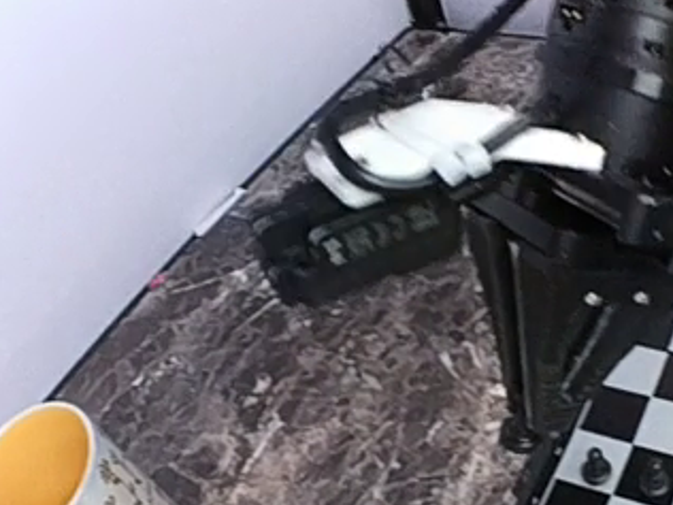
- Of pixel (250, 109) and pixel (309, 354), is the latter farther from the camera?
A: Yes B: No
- B
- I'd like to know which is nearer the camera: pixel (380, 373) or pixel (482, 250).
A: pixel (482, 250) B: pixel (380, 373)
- A
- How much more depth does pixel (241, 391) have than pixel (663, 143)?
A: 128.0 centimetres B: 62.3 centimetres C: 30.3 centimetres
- C
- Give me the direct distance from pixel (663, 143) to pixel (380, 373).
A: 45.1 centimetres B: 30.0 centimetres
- B
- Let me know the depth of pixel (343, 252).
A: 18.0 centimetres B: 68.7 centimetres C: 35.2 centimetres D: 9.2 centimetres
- A
